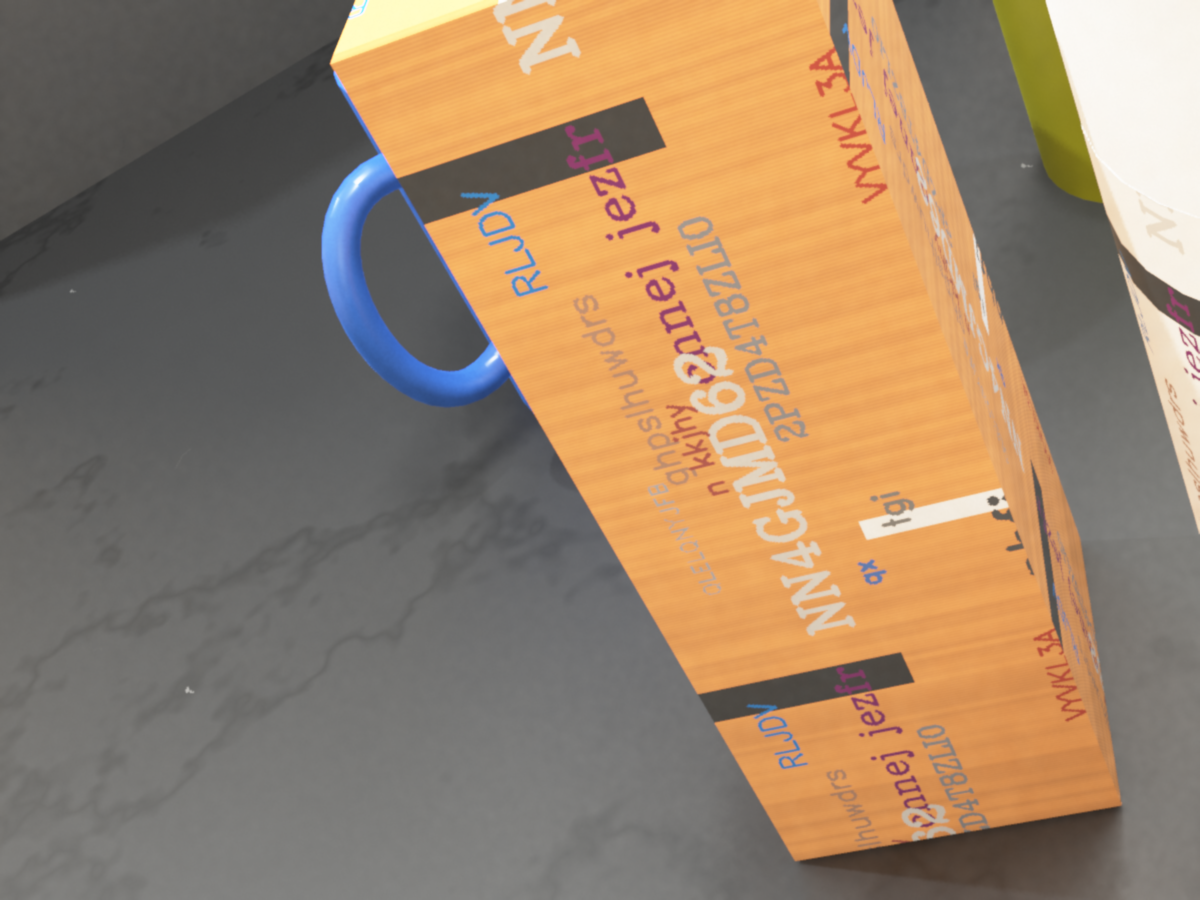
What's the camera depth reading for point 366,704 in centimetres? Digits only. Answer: 45.3
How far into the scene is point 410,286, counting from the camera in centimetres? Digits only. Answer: 60.4
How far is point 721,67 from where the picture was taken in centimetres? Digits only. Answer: 24.1
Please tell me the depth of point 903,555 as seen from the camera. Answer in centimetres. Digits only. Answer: 30.0
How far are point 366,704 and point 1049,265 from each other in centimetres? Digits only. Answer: 21.5
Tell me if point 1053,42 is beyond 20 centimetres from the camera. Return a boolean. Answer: true
